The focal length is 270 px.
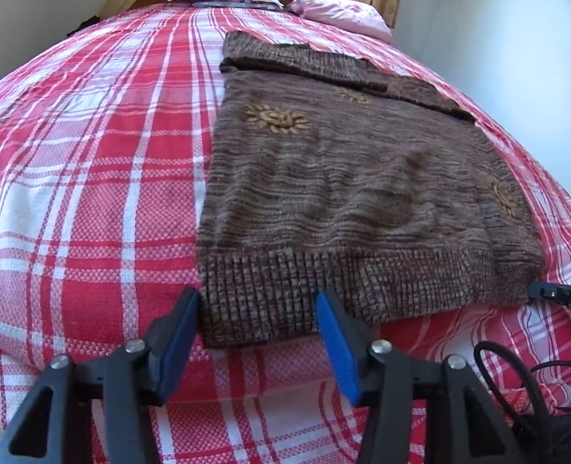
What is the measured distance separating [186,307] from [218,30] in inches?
25.25

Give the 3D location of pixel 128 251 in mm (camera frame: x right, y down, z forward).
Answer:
(-77, 10, 117)

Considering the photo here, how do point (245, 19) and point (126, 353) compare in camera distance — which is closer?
point (126, 353)

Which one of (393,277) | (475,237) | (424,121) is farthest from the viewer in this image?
(424,121)

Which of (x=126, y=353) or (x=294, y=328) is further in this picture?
(x=294, y=328)

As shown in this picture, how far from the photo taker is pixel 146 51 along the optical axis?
0.343 meters

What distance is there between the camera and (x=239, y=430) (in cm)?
11.7

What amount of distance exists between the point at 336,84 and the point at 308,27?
0.752m

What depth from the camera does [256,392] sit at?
116 mm

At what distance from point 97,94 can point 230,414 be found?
326mm

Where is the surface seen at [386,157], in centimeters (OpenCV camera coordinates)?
(8.7, -6.2, 21.1)

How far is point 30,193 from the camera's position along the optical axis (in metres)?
0.119

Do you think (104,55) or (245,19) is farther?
(245,19)

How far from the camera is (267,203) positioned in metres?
0.150

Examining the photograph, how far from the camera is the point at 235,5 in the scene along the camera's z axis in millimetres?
1052

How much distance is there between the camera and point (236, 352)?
4.34 inches

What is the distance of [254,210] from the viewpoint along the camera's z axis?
144 mm

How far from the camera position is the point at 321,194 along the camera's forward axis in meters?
0.163

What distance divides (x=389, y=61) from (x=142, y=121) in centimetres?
79.3

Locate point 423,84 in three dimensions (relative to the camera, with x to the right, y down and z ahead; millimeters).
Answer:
(298, -303, 444)

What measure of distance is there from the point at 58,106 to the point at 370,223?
322 mm

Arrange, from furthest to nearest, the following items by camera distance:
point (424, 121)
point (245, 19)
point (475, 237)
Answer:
point (245, 19), point (424, 121), point (475, 237)

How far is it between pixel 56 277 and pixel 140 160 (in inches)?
3.72
